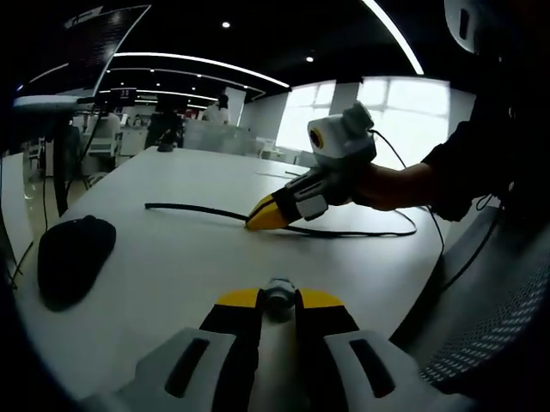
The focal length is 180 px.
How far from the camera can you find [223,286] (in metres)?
0.13

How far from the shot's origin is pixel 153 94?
4.55 meters

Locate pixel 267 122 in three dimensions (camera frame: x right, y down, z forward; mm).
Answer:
(-328, -2710, 5335)

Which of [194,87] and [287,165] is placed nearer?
[287,165]

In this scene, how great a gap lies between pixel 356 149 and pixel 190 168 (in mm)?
486

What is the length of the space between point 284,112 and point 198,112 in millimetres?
3297

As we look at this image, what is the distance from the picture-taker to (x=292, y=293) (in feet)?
0.37

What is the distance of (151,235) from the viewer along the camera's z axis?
163 millimetres

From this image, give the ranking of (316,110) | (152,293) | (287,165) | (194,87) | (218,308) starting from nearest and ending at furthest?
(218,308), (152,293), (287,165), (316,110), (194,87)

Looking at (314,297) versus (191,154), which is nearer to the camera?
(314,297)

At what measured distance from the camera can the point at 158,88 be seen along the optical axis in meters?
4.47

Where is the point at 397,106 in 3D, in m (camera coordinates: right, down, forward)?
(1.892, -1.596, 2.092)

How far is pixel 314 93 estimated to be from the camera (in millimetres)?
3766

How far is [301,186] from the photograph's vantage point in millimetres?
235

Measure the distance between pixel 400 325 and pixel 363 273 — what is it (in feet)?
0.28

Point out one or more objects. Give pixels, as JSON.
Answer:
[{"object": "cable", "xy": [190, 208]}]

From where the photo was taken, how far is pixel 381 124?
240.9 cm

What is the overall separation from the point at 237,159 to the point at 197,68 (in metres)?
5.25
